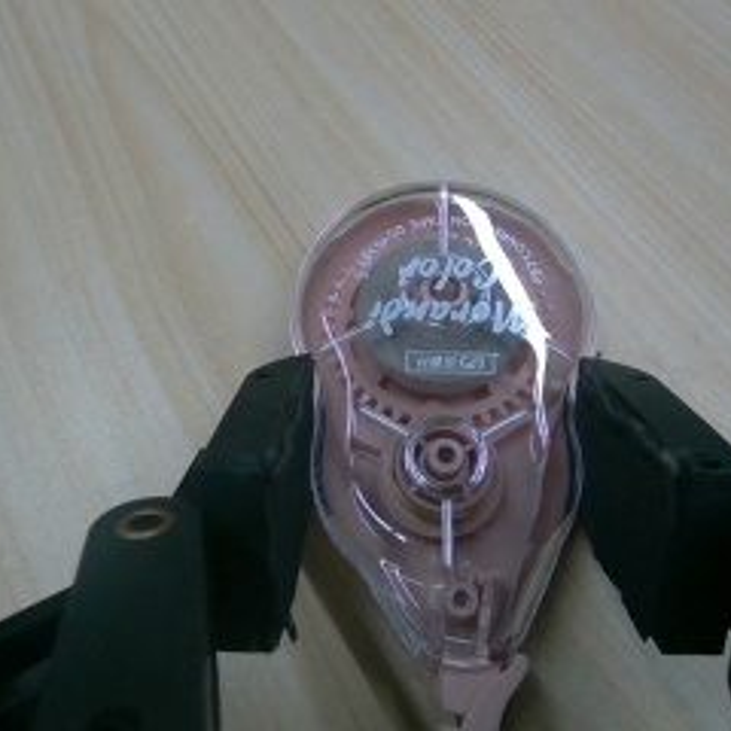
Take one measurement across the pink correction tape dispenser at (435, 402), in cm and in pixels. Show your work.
True span ≈ 6.8 cm
Opposite edges: (421, 659), (448, 187)
Apparent span = √((448 − 421)² + (659 − 187)²) = 473 px
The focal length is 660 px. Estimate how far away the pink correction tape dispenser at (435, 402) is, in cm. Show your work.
Distance from the camera = focal length × true span ÷ apparent span = 660 × 6.8 ÷ 473 = 9.5 cm
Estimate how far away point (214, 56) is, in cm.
16.1
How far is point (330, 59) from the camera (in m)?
0.16
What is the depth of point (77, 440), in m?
0.12
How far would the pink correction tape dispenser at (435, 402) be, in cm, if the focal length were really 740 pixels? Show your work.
Distance from the camera = focal length × true span ÷ apparent span = 740 × 6.8 ÷ 473 = 10.6 cm
